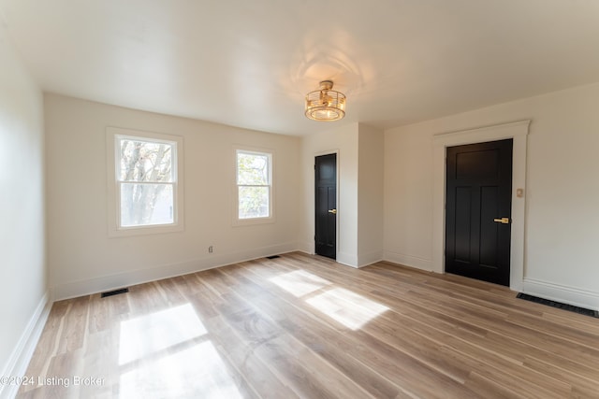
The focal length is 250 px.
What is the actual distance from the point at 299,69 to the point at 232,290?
9.38 feet

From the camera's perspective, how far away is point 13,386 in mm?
1684

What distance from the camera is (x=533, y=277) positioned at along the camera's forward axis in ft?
10.5

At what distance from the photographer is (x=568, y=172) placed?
2.96 meters

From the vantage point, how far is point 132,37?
193cm

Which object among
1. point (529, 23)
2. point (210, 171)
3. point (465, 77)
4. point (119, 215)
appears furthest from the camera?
point (210, 171)

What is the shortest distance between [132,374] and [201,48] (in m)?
2.64

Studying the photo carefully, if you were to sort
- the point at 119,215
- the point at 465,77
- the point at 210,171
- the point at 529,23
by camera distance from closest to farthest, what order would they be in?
the point at 529,23, the point at 465,77, the point at 119,215, the point at 210,171

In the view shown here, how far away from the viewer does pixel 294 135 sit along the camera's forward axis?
539cm

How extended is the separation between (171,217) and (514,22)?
450 centimetres

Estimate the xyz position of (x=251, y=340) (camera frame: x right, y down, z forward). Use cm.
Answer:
(-44, 130, 226)

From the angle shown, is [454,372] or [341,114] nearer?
[454,372]

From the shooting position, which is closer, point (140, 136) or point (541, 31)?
point (541, 31)

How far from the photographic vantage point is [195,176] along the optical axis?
163 inches

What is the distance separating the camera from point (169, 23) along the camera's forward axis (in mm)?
1780

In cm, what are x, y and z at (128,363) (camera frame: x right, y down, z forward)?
(-137, 131, 197)

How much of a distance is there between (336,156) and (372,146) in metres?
0.70

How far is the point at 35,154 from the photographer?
2.54 metres

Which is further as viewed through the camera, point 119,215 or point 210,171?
point 210,171

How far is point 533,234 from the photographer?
10.5ft

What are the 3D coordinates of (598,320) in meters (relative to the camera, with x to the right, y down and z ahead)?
(3.13, 1.27, 2.58)

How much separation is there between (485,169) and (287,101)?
3045mm

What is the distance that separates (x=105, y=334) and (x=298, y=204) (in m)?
3.93
